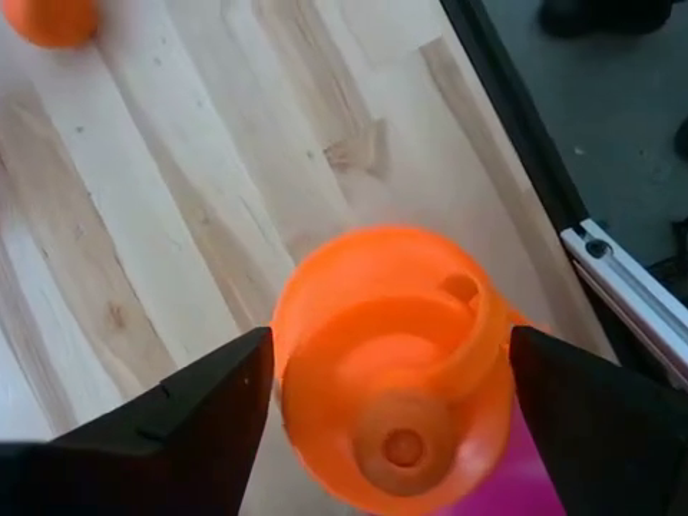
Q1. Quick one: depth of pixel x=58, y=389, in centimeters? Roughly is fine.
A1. roughly 28 cm

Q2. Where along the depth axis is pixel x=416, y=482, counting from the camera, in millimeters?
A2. roughly 74 mm

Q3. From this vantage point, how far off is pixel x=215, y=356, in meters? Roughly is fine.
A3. roughly 0.09 m

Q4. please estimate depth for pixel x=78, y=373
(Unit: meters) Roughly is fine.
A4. roughly 0.28 m

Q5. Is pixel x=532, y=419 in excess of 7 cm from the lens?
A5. yep

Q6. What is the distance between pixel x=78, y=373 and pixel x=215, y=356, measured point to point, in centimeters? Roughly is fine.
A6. roughly 24 cm

